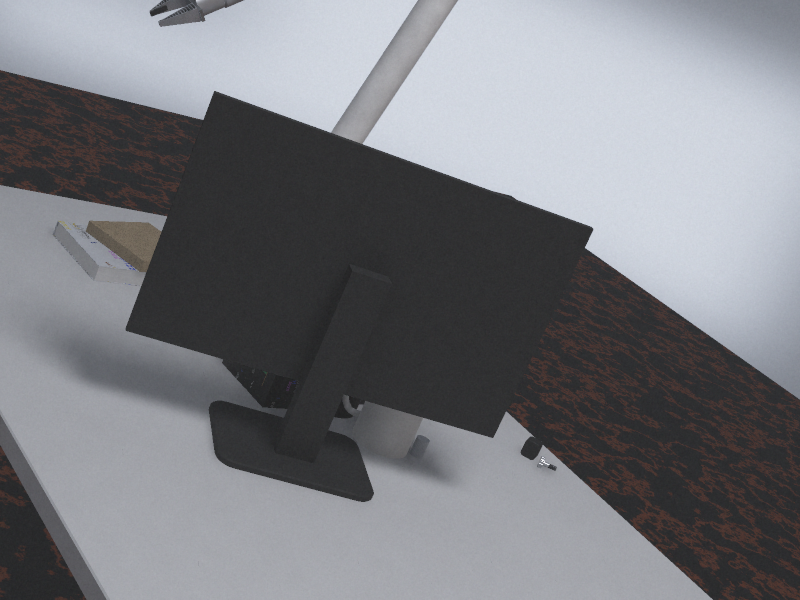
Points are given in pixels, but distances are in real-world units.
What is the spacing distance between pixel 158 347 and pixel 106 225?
33.1 cm

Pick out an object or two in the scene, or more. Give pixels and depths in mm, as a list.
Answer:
- cap [419,446]: 1907 mm

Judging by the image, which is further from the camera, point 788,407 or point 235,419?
point 788,407

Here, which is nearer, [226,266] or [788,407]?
[226,266]

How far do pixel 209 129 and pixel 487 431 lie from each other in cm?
56.9

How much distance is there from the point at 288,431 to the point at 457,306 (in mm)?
274

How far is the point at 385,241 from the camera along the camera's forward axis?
166.3cm

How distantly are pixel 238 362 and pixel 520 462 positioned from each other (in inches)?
22.38

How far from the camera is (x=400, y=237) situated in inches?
65.53

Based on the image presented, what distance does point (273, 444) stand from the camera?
1738 millimetres

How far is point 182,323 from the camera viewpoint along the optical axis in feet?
5.42

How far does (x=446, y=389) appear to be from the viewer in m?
1.76

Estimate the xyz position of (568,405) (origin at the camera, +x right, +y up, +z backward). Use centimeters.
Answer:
(66.4, -41.6, -517.8)

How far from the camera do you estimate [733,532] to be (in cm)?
464.1

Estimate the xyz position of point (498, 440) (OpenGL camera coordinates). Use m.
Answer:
(0.158, -0.225, -2.104)

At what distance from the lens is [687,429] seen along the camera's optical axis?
5512 mm

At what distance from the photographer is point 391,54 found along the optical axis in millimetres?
2288

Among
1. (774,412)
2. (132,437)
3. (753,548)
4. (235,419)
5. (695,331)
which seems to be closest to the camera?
(132,437)
